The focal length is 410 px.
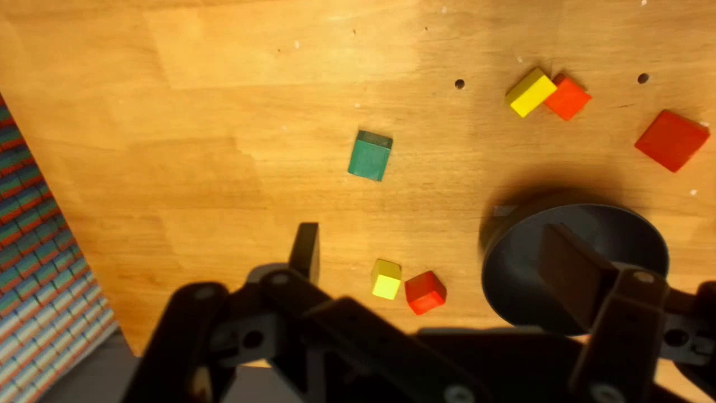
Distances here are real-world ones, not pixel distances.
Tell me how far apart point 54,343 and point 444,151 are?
957mm

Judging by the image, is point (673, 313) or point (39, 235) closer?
point (673, 313)

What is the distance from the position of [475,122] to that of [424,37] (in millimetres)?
97

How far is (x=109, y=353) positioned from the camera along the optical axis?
1012 millimetres

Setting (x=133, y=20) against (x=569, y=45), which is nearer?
(x=569, y=45)

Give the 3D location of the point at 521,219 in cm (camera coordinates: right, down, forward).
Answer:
(15.4, 1.5, 39.0)

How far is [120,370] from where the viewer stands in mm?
983

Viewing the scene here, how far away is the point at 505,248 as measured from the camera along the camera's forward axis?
470 mm

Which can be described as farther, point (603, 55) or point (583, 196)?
point (583, 196)

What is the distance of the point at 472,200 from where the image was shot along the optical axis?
0.454 m

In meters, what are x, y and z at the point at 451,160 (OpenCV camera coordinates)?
(0.097, -0.046, 0.434)

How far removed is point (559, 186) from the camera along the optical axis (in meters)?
0.431

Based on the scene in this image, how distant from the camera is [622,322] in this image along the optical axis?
0.090 meters

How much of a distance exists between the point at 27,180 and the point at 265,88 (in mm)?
707

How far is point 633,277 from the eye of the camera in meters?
0.116

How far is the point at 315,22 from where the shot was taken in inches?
15.10

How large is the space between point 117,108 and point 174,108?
0.231 ft

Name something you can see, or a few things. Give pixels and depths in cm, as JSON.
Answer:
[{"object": "red block", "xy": [425, 293], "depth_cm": 49.4}, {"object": "pale yellow block", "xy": [386, 277], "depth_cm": 49.3}, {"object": "green block", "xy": [371, 156], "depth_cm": 41.4}]
